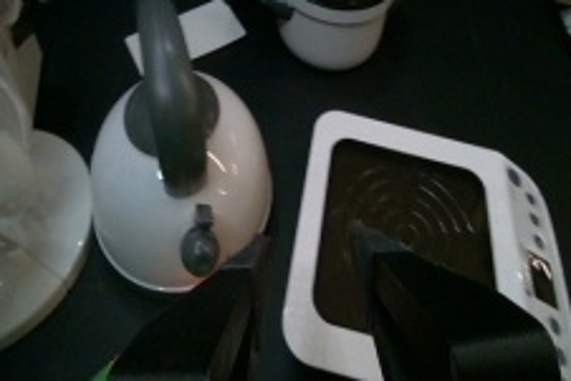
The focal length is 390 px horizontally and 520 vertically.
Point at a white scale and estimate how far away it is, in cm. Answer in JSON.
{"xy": [445, 238], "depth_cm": 27.0}
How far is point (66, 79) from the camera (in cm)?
35.9
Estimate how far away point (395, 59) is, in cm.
41.5
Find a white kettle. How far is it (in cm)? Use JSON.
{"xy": [165, 162], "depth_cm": 20.9}
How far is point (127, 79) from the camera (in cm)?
36.6
